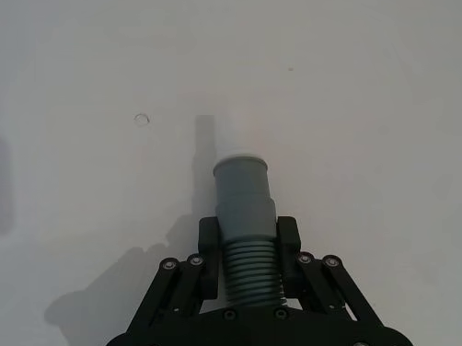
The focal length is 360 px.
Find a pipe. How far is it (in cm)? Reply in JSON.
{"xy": [250, 277], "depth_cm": 15.1}
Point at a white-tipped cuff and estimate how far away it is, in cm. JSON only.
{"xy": [243, 187], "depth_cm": 16.7}
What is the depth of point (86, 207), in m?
0.171
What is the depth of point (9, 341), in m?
0.143
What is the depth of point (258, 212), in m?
0.162
